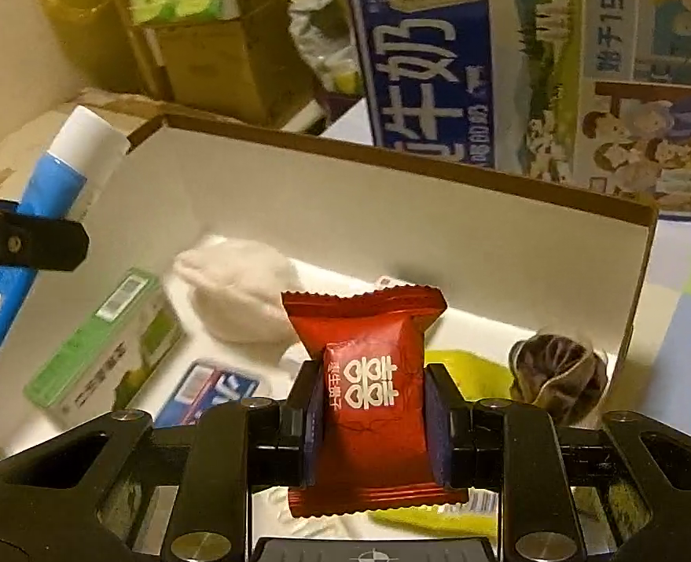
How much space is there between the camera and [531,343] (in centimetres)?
29.3

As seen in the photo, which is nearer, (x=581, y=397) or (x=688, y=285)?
(x=581, y=397)

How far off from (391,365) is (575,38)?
11.39 inches

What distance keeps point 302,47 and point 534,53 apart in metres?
0.857

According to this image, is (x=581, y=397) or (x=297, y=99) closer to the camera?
(x=581, y=397)

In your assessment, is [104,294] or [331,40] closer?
[104,294]

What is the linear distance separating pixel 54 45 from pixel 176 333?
56.88 inches

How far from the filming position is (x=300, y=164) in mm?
366

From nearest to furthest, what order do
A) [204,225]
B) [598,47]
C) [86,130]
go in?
1. [86,130]
2. [598,47]
3. [204,225]

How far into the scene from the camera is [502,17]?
333 mm

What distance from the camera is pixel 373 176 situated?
0.339 meters

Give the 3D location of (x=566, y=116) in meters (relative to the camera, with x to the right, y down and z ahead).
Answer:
(0.151, -0.111, 0.372)

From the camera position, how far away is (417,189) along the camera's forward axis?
32.8 cm

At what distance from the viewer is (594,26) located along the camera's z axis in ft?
1.040

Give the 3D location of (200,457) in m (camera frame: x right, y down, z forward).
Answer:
(-0.021, 0.026, 0.081)

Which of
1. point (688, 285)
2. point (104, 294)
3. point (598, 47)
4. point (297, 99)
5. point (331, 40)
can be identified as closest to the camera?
point (598, 47)

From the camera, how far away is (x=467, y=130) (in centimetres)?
40.3

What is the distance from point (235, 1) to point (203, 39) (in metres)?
0.134

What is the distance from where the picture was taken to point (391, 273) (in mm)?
394

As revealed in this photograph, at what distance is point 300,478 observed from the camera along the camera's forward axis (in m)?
0.099

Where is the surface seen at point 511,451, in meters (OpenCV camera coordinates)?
(0.024, 0.025, 0.081)

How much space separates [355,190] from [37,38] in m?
1.487

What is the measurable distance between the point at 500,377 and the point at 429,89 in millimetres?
199
